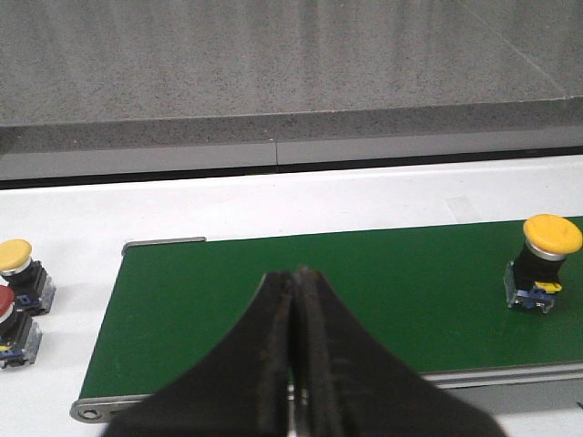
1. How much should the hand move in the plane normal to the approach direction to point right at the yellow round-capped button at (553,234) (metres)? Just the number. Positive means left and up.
[-0.196, -0.069]
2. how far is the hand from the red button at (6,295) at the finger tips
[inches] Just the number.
14.1
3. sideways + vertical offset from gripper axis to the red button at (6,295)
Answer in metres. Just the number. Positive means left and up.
[0.236, -0.136]
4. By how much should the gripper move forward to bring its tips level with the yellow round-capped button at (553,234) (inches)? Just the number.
8.1
